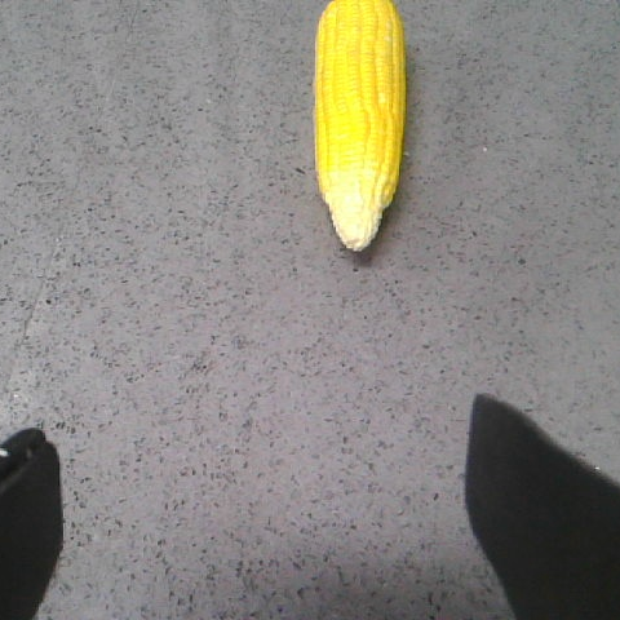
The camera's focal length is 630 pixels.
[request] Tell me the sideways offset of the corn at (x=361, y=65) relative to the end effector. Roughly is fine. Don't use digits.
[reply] five centimetres to the right
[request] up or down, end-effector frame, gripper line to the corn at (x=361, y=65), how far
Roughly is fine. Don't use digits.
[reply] seven centimetres up
